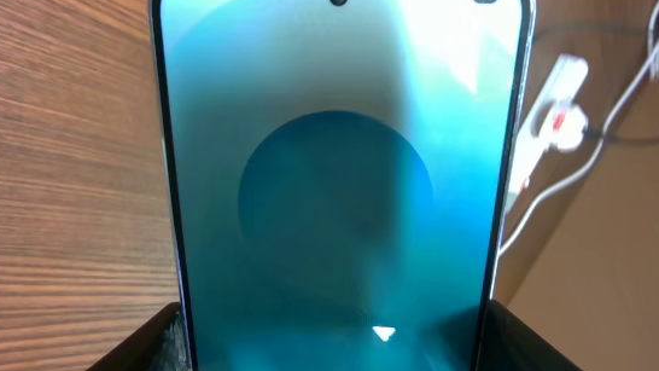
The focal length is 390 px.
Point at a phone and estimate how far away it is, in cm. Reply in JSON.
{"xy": [339, 71], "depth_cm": 7.3}
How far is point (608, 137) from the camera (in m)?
0.76
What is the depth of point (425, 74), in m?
0.07
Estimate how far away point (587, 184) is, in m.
0.81
